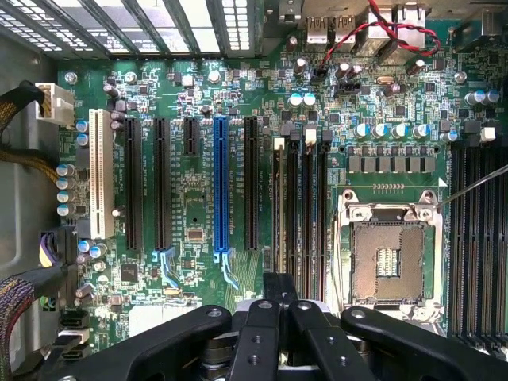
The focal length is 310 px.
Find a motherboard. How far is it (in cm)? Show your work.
Position in the image: (221, 172)
Edges: (59, 198), (452, 178)
Span in pixels = √((452 - 59)² + (198 - 178)²) = 394 px
Real span ≈ 27.3 cm
Depth = focal length × real span / span in pixels = 310 × 27.3 / 394 = 21.5 cm
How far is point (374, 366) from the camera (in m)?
0.10
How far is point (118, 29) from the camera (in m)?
0.18
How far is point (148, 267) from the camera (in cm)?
22.2
